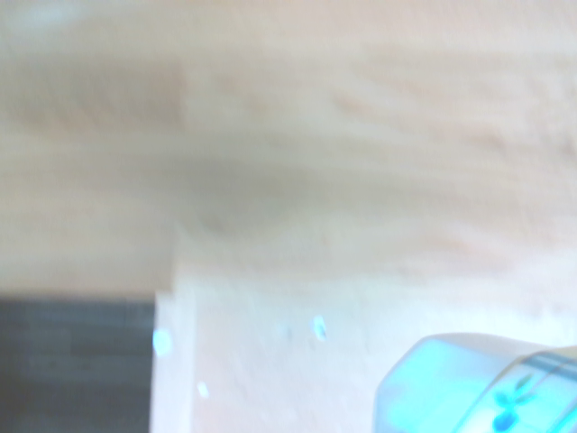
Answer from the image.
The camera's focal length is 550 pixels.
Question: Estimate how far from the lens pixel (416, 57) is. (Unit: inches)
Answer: Somewhere near 12.3 inches.

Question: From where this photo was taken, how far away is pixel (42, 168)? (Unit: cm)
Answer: It's roughly 31.6 centimetres from the lens.

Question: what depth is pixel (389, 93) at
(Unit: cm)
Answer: The depth is 31.3 centimetres.

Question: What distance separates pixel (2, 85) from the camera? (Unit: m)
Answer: Depth: 0.318 metres.

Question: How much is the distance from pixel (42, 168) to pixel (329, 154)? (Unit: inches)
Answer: Looks like 6.5 inches.

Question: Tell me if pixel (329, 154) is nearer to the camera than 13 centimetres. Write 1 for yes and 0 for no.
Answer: 0

